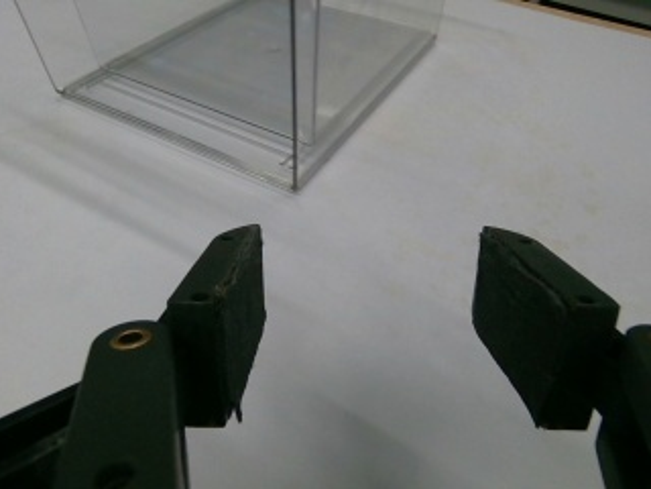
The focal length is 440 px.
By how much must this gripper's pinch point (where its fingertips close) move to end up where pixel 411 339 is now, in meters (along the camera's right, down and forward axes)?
(0.021, 0.028, 0.048)

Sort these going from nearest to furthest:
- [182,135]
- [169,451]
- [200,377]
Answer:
1. [169,451]
2. [200,377]
3. [182,135]

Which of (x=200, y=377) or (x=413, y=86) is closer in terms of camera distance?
(x=200, y=377)

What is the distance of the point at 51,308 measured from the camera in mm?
161

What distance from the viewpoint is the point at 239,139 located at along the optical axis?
23.1 centimetres

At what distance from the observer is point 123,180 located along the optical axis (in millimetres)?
208

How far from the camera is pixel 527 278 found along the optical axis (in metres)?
0.081

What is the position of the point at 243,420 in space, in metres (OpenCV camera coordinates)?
(-0.026, 0.055, 0.138)

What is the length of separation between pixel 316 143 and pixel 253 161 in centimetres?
3.3

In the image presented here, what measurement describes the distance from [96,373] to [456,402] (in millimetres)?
118

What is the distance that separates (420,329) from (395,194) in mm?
72

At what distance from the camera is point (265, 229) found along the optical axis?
0.192 meters

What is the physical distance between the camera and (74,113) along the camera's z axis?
24.1 cm

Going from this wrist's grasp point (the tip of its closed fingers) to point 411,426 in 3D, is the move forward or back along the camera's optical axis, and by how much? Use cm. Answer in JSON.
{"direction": "forward", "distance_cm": 2.7}

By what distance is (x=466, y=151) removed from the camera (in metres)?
0.234

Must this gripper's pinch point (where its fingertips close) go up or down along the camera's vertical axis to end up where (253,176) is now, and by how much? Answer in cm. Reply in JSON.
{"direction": "up", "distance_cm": 3.9}

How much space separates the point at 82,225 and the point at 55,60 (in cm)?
10.6

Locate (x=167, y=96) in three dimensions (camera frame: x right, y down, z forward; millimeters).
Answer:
(-90, -84, 253)

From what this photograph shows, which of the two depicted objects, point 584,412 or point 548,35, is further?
point 548,35

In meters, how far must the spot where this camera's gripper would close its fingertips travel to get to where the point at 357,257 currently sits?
0.072

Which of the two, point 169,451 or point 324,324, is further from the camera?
point 324,324

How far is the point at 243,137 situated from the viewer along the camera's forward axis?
232 millimetres

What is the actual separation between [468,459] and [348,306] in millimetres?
64

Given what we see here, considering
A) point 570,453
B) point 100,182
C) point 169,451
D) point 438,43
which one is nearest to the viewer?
point 169,451

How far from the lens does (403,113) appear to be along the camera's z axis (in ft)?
0.839

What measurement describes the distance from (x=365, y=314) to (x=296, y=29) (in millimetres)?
105

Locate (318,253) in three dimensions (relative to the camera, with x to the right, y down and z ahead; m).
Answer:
(-0.003, 0.004, 0.184)
